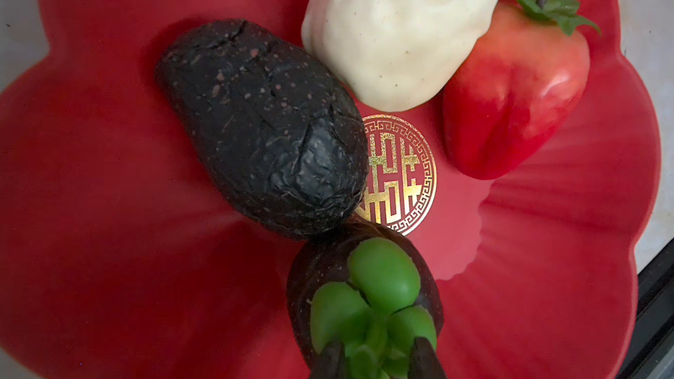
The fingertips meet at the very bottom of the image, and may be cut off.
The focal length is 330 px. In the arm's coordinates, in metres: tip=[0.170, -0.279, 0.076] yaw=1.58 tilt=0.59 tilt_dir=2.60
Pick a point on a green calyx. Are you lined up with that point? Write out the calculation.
Green calyx: pixel (364, 311)
Going straight down, the gripper lands at: (372, 360)
Offset right in the picture ≈ -0.002 m
Offset up in the picture ≈ 0.013 m
Picture right, in the arm's axes = (cos(yaw), sin(yaw)) = (cos(1.58), sin(1.58)) = (-0.009, 1.000)
Picture up, in the arm's axes = (-sin(yaw), cos(yaw)) = (-1.000, -0.009)
Move = offset right · picture right + offset up · picture up = -0.002 · (-0.009, 1.000) + 0.013 · (-1.000, -0.009) = (-0.013, -0.002) m
New position = tip + move = (0.170, -0.279) + (-0.013, -0.002) = (0.157, -0.281) m
Length of the move = √((-0.013)² + (-0.002)²) = 0.013 m
Lined up (within 0.02 m)? 0.013 < 0.02, so yes
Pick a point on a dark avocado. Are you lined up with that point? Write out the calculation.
Dark avocado: pixel (270, 117)
Going straight down, the gripper lands at: (372, 360)
Offset right in the picture ≈ -0.028 m
Offset up in the picture ≈ 0.067 m
Picture right, in the arm's axes = (cos(yaw), sin(yaw)) = (cos(1.58), sin(1.58)) = (-0.009, 1.000)
Picture up, in the arm's axes = (-sin(yaw), cos(yaw)) = (-1.000, -0.009)
Move = offset right · picture right + offset up · picture up = -0.028 · (-0.009, 1.000) + 0.067 · (-1.000, -0.009) = (-0.067, -0.029) m
New position = tip + move = (0.170, -0.279) + (-0.067, -0.029) = (0.103, -0.308) m
Length of the move = √((-0.067)² + (-0.029)²) = 0.073 m
Lined up (within 0.02 m)? 0.073 ≥ 0.02, so no
